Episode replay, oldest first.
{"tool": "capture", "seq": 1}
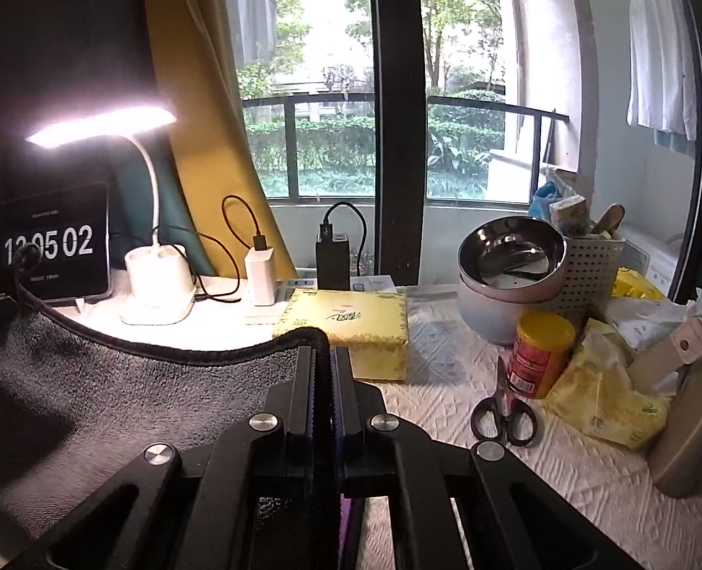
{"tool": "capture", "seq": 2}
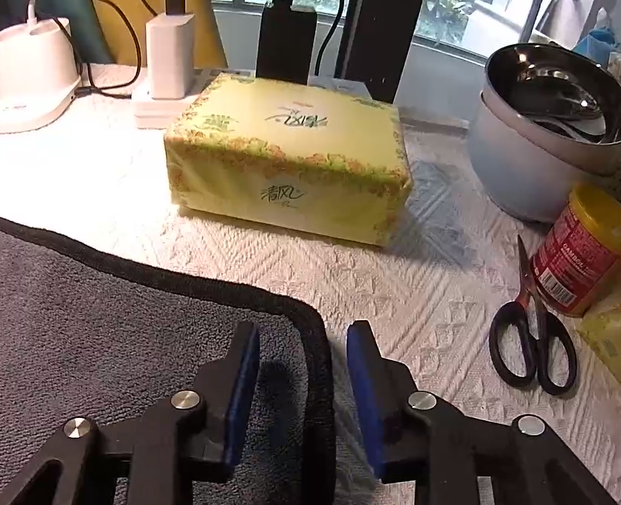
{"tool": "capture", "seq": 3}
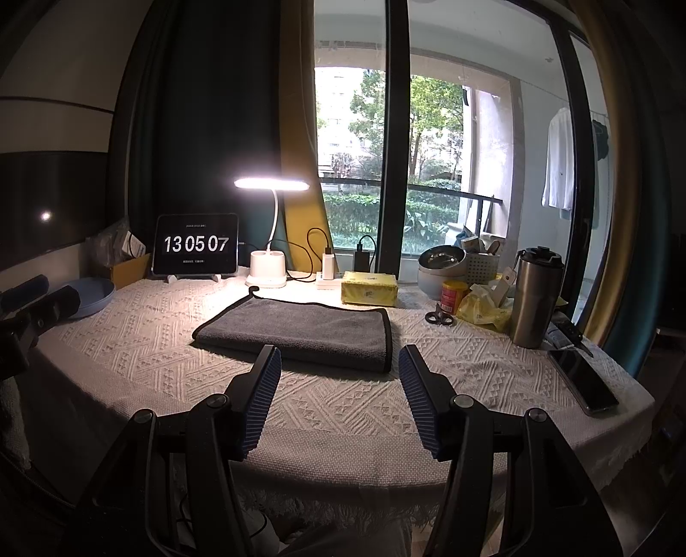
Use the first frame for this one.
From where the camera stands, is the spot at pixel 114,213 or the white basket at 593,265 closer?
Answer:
The white basket at 593,265.
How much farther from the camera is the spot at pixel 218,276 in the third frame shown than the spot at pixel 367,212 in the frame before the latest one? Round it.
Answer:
47 cm.
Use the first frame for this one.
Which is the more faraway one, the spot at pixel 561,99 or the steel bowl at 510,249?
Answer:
The spot at pixel 561,99.
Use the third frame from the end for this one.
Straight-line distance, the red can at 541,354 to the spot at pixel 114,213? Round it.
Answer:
58 cm.
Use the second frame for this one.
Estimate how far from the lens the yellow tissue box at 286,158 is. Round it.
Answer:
16 cm.
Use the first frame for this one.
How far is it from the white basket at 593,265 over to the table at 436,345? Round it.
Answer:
21 cm.
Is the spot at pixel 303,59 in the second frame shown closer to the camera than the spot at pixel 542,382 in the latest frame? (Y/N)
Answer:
Y.
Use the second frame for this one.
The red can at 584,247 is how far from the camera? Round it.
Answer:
16 cm.
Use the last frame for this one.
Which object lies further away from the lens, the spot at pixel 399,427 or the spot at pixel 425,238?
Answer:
The spot at pixel 425,238.
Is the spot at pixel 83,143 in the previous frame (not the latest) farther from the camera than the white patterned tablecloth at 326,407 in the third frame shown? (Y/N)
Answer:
N.
